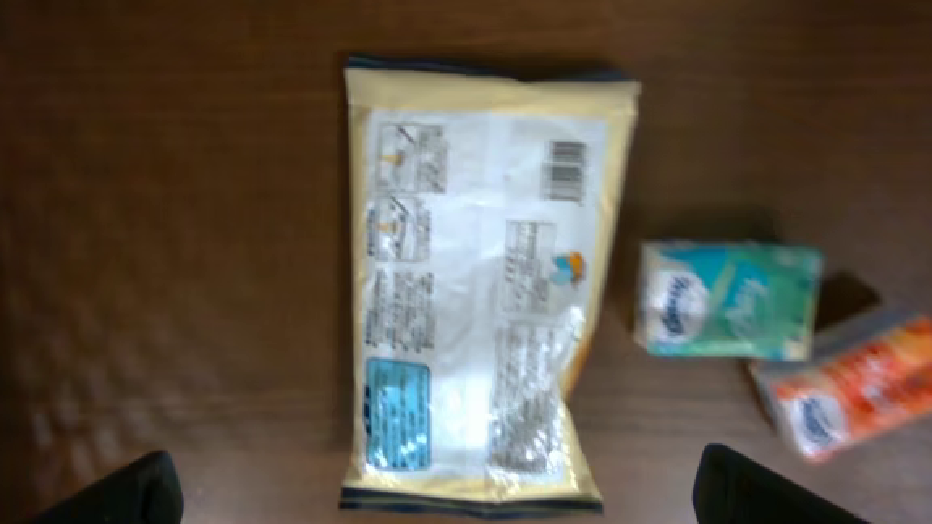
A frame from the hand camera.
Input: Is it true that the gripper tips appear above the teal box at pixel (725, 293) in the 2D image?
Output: No.
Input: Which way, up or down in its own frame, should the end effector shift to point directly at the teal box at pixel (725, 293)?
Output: Shift down.
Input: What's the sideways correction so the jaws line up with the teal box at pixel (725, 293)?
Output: That's 131 millimeters to the right.
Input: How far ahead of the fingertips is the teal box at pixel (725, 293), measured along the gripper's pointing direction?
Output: That'd be 144 millimeters.
